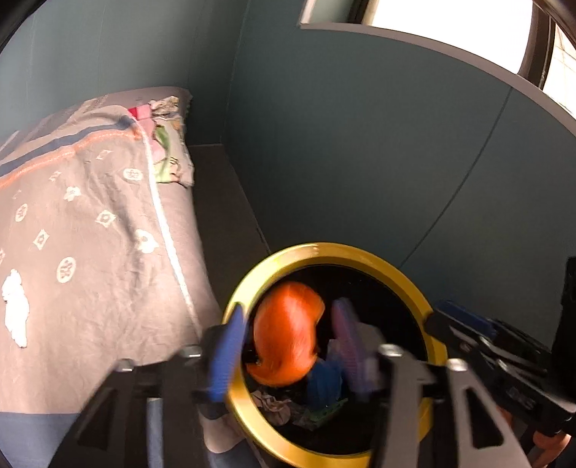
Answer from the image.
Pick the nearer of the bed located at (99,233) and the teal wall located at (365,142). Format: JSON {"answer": "bed"}
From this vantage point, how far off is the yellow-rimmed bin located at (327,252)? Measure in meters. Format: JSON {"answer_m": 0.289}
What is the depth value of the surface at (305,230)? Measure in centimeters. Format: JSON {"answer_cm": 70.4}
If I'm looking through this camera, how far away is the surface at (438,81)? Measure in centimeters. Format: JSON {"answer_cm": 25.5}
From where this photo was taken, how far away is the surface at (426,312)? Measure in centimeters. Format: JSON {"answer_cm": 26.1}
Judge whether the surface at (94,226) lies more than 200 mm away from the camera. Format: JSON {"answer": true}
